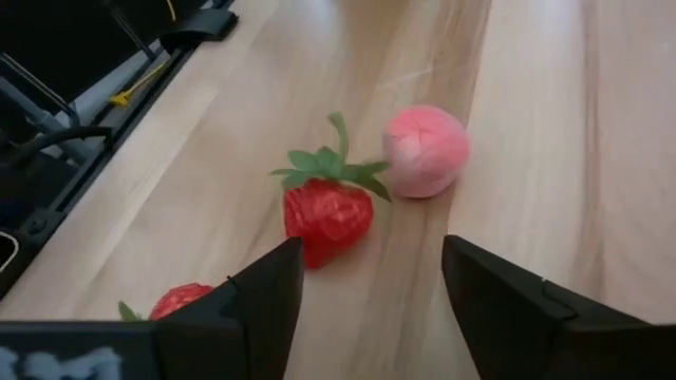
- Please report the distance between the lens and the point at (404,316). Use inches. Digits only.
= 4
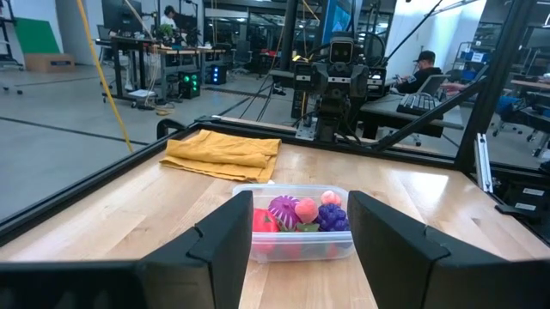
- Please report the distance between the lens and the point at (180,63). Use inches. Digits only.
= 201
